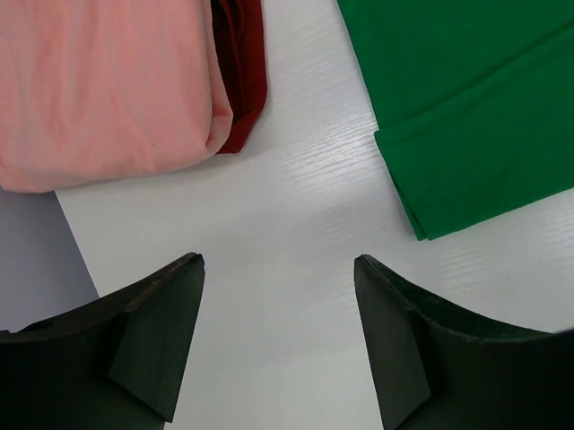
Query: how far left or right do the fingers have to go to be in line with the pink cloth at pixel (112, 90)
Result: 110 mm left
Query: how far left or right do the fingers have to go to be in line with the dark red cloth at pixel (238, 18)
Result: 27 mm left
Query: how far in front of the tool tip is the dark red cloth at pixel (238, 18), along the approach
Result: 166 mm
